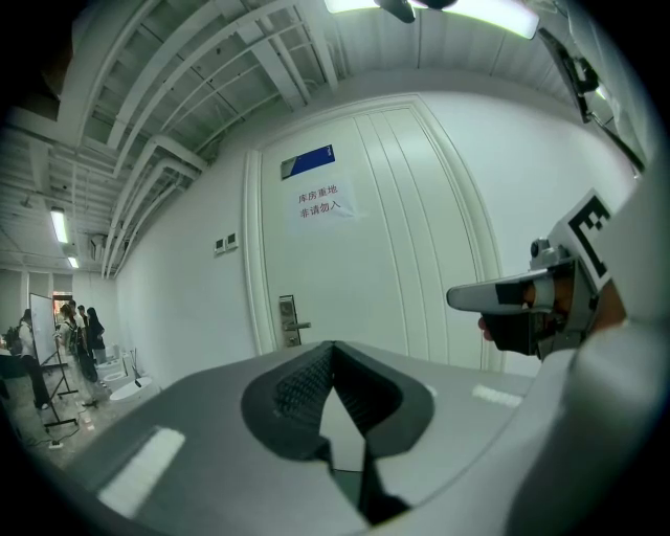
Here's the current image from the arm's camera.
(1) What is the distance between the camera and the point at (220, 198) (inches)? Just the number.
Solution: 33.0
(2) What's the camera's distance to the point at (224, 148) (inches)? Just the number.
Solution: 35.8
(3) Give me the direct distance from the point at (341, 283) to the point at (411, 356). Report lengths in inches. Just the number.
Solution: 15.5
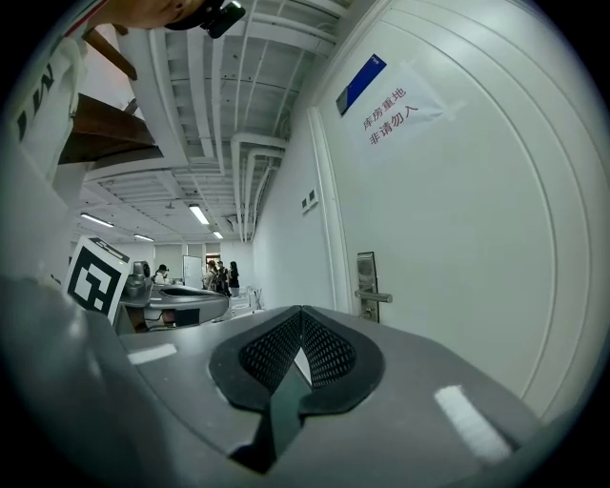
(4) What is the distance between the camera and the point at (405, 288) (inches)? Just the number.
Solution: 12.5
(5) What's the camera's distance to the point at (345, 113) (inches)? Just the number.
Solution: 18.4
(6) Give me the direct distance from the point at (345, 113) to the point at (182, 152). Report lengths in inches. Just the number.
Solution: 64.8
